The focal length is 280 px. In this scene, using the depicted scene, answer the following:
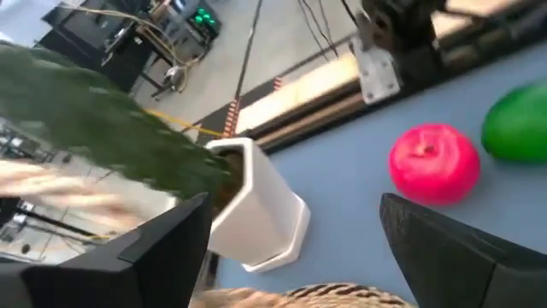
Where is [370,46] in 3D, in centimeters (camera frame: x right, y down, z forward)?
(12.6, -14.7, 36.7)

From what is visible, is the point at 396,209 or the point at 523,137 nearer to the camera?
the point at 396,209

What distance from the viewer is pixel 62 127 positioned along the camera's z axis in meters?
0.19

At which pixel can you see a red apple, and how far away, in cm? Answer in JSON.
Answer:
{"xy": [433, 162], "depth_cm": 24.7}

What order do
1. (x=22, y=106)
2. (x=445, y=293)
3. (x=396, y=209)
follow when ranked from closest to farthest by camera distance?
(x=445, y=293) → (x=396, y=209) → (x=22, y=106)

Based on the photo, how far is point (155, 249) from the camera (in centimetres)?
6.3

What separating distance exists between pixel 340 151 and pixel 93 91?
309mm

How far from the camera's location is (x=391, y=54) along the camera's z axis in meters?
0.36

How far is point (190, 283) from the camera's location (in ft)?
0.25

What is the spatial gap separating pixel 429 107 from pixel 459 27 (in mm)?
109

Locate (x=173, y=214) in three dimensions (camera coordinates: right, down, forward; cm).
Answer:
(-3.0, 1.6, 7.9)

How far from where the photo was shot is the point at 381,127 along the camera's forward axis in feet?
1.25

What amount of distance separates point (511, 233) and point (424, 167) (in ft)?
0.29

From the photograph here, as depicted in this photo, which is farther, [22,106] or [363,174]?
[363,174]

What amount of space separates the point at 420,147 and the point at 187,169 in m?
0.22

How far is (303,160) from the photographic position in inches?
17.39

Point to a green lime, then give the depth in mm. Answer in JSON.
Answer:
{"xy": [517, 124], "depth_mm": 235}

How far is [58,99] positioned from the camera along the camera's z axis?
18.6cm

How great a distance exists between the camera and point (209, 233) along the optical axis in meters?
0.09
